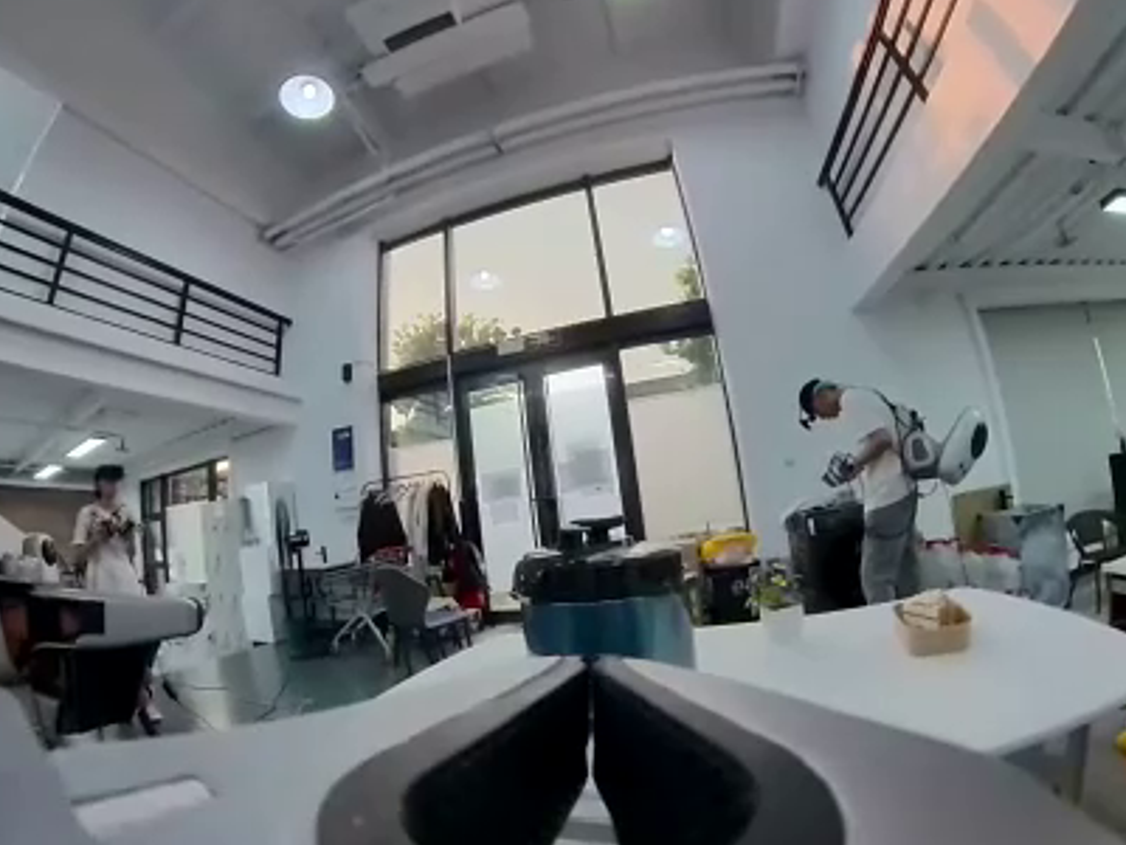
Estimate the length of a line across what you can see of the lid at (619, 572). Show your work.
True size: about 21.8 cm
Edge pixels: (516, 579), (681, 568)
Size in the image = sqrt((681 - 516)^2 + (579 - 568)^2) = 165 px
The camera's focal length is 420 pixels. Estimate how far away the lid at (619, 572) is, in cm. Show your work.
Distance = focal length * true size / size in the image = 420 * 21.8 / 165 = 55.5 cm
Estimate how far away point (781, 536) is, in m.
3.052
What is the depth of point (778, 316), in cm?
320.8
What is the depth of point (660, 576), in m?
0.530
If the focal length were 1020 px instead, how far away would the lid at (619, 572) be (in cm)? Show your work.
Distance = focal length * true size / size in the image = 1020 * 21.8 / 165 = 134.8 cm
